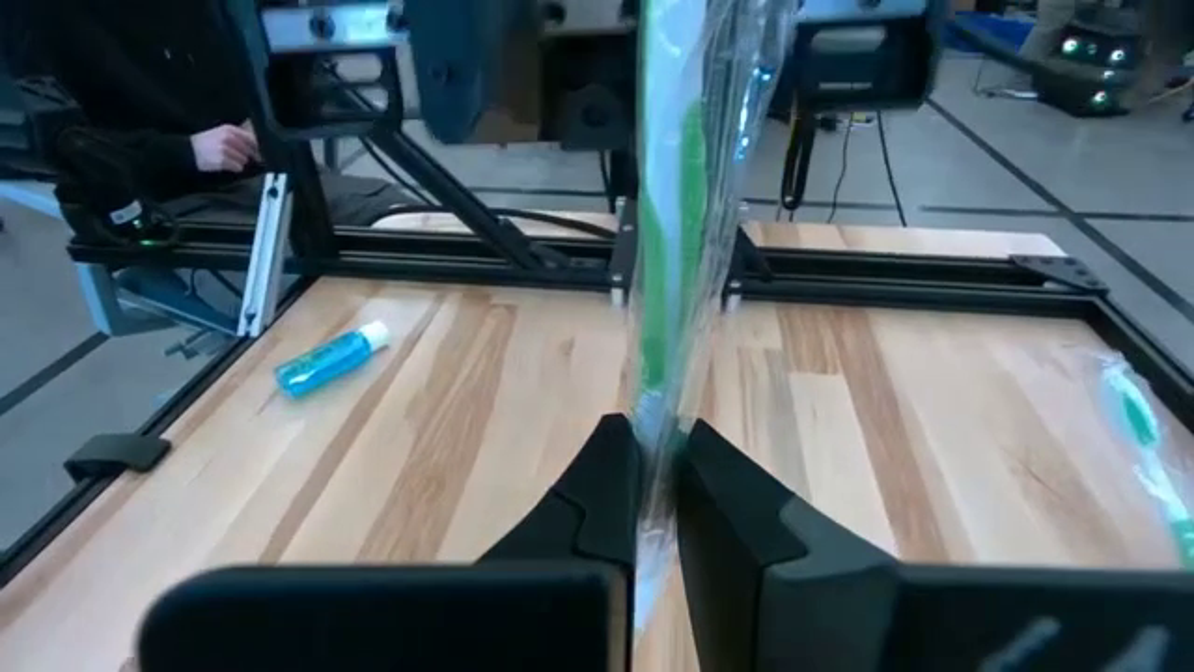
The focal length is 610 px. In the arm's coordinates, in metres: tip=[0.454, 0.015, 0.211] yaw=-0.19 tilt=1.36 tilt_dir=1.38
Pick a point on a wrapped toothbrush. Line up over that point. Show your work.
Wrapped toothbrush: pixel (666, 223)
Spot straight below the gripper: (655, 440)
Gap right in the image ~ -0.001 m
Gap up in the image ~ 0.003 m
Image right, in the arm's axes = (cos(yaw), sin(yaw)) = (cos(-0.19), sin(-0.19)) = (0.982, -0.189)
Image up, in the arm's axes = (-sin(yaw), cos(yaw)) = (0.189, 0.982)
Move = gap right * image right + gap up * image up = -0.001 * (0.982, -0.189) + 0.003 * (0.189, 0.982) = (0.000, 0.003) m
New position = tip + move = (0.454, 0.015) + (0.000, 0.003) = (0.454, 0.018) m
Distance to move = sqrt(0.000**2 + 0.003**2) = 0.003 m
Lined up already (within 0.02 m)? 0.003 < 0.02, so yes
